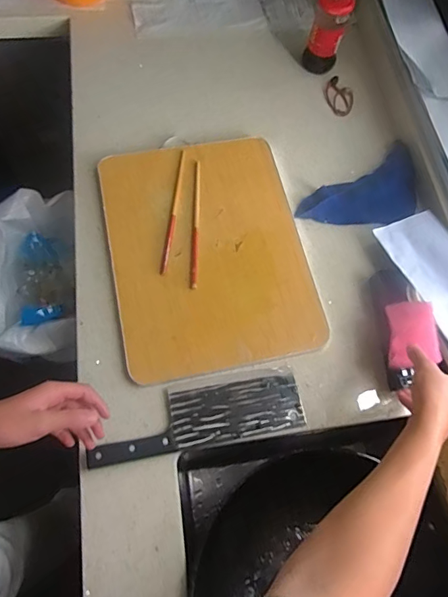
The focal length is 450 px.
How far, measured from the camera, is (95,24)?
0.92m

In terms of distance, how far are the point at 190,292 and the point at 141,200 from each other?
0.18m

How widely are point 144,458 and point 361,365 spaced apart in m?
0.33

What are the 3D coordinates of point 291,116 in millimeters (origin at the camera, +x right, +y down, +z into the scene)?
(125, -339, 826)

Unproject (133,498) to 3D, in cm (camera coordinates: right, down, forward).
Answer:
(-11.5, 25.4, 57.3)

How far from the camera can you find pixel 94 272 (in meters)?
0.69

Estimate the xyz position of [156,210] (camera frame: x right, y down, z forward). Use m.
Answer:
(-0.109, -0.141, 0.720)

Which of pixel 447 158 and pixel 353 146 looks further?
pixel 353 146

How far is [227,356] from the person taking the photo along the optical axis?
642 mm

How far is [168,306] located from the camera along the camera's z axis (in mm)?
661

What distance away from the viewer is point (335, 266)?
2.362 ft

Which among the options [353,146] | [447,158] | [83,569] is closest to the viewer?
[83,569]

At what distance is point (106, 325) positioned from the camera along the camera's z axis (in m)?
0.66

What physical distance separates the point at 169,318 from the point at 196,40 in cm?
61.2

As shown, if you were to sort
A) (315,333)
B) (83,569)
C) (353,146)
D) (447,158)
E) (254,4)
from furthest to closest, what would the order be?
(254,4), (353,146), (447,158), (315,333), (83,569)

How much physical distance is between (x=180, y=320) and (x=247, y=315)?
0.10 meters

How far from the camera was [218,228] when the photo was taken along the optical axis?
0.72 metres

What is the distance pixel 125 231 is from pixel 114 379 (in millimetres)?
233

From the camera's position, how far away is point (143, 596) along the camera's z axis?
535mm

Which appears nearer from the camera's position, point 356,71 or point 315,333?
point 315,333

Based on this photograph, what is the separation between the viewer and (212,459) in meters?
0.79

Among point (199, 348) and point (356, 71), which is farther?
point (356, 71)

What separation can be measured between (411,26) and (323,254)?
1.667 feet
